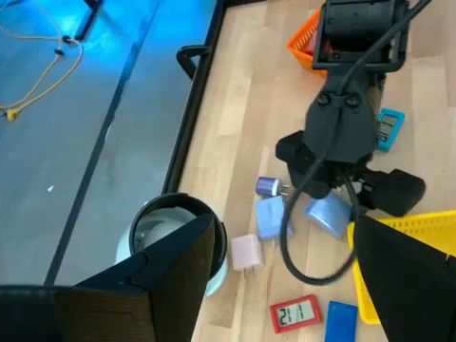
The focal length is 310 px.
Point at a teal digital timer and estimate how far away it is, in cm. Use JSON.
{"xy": [387, 128], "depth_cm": 45.9}
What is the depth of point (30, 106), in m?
2.355
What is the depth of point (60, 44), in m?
2.609
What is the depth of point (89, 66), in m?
2.331
